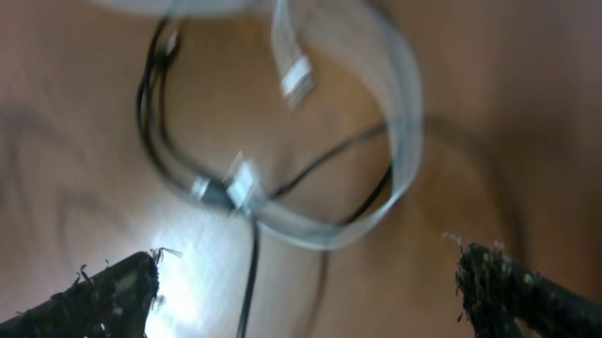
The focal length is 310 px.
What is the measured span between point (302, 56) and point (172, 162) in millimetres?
146

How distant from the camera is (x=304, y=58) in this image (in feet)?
0.877

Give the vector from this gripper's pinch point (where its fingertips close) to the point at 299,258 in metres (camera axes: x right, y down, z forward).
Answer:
(0.001, 0.039, 0.153)

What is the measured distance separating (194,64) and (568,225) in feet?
1.112

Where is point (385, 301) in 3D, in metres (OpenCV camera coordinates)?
(0.069, 0.106, 0.240)

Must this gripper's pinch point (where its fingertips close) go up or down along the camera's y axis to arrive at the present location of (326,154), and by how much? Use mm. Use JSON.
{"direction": "up", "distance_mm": 46}

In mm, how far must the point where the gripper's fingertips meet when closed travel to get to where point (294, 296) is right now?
165

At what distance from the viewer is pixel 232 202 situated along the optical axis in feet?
0.841

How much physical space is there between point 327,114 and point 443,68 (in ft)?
0.350

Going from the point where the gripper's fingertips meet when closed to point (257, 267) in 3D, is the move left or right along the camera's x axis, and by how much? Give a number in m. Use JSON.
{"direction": "left", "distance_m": 0.033}

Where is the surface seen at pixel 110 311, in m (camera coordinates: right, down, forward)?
(-0.050, 0.038, 0.080)

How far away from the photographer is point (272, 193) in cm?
25.5

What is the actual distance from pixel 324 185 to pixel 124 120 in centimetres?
18.6

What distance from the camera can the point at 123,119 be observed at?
0.271 metres

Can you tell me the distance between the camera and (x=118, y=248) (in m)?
0.258

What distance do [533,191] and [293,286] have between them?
20.8 centimetres

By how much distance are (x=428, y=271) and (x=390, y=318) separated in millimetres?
47

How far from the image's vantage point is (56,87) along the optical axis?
0.278 metres

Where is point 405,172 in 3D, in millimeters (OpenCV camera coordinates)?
(89, 4, 251)

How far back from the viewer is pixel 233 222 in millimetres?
254

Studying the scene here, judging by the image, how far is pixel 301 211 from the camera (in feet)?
0.827

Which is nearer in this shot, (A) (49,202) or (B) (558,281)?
(B) (558,281)

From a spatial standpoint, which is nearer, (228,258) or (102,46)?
(228,258)

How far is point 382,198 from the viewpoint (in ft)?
0.819
